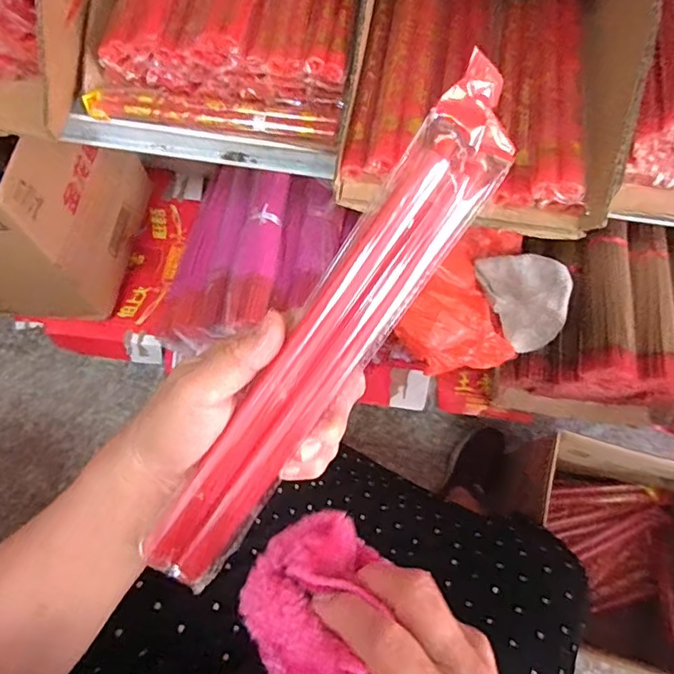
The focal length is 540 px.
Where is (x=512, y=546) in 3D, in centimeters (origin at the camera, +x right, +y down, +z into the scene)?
(21.1, 25.1, 65.0)

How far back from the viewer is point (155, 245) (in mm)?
1156

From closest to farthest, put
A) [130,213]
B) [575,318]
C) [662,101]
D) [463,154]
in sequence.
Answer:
[463,154]
[662,101]
[575,318]
[130,213]

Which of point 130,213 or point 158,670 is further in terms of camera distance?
point 130,213

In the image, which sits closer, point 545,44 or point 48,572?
point 48,572

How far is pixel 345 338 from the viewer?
0.835 ft

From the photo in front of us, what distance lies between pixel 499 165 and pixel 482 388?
81.4cm

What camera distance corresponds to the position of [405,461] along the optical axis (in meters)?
1.162

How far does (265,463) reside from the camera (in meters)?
0.270

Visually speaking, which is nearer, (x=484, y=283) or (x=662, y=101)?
(x=662, y=101)

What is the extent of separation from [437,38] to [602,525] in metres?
0.881

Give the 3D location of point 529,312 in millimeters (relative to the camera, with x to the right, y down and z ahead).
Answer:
(314, -40, 884)

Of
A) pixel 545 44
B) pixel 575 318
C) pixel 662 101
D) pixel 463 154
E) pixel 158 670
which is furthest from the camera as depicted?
pixel 575 318

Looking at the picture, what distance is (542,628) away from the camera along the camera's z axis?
0.547 metres

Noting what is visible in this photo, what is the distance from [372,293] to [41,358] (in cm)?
121.8

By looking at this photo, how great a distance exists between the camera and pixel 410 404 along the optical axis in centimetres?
101.8

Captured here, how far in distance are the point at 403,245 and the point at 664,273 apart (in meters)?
0.857

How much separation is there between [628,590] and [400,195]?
1.031m

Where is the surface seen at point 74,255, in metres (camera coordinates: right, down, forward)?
(-0.438, -0.135, 0.906)

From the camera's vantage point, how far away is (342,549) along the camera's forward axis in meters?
0.280

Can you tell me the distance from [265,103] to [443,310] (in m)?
0.416

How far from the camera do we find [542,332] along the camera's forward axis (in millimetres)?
885

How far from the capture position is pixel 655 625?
3.217ft
